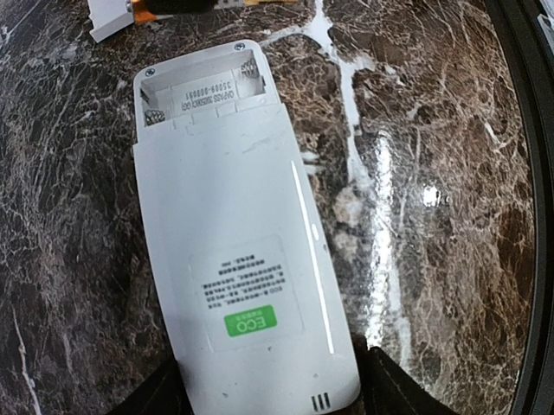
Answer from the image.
Prompt: To center the gripper's aim on the green sticker, which vertical direction in the camera picture?
(A) up (B) down
Response: A

